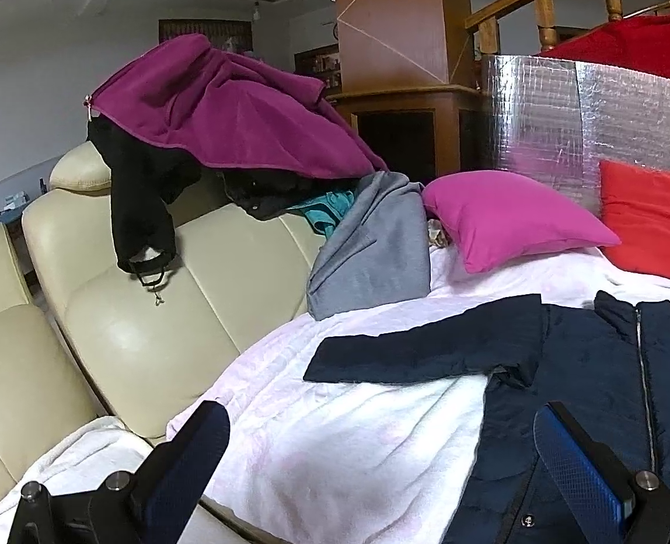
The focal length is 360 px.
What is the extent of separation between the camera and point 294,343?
0.63m

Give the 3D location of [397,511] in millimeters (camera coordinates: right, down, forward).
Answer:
(62, 259, 323)

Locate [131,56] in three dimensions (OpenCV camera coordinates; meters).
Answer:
(-2.536, -2.627, 3.255)

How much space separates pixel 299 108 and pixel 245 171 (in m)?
0.19

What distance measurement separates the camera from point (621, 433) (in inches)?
12.04

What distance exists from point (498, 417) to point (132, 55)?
4.87 m

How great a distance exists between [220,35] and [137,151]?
494.3cm

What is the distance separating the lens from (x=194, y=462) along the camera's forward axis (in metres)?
0.08

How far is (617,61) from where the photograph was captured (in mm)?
710

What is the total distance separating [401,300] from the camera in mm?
737

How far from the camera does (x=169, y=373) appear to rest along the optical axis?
0.53 meters

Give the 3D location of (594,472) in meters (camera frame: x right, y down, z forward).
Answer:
(0.061, 0.047, 0.059)

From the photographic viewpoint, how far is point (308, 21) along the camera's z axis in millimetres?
4394

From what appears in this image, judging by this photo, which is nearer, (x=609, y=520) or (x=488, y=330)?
(x=609, y=520)

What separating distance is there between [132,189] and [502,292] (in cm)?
74.4

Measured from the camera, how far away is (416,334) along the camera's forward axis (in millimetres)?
546

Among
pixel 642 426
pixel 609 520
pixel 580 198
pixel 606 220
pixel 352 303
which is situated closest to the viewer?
pixel 609 520

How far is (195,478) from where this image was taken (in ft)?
0.27

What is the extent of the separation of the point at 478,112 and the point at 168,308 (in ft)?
3.61

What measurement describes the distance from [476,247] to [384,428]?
1.302 feet

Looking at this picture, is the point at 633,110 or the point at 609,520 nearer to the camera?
the point at 609,520

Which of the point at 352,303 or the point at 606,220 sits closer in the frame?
the point at 352,303

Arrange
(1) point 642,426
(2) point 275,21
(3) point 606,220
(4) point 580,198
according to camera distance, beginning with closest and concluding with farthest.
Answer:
1. (1) point 642,426
2. (3) point 606,220
3. (4) point 580,198
4. (2) point 275,21
